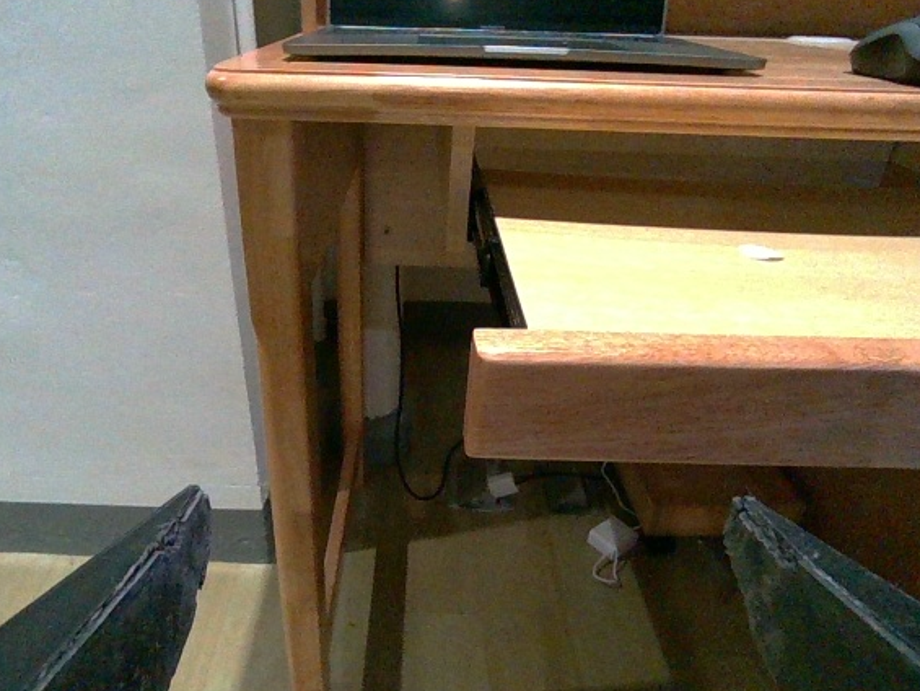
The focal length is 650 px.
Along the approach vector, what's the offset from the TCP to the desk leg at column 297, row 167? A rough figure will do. 34 centimetres along the approach axis.
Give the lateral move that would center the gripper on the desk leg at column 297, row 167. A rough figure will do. Close to 8 centimetres to the left.
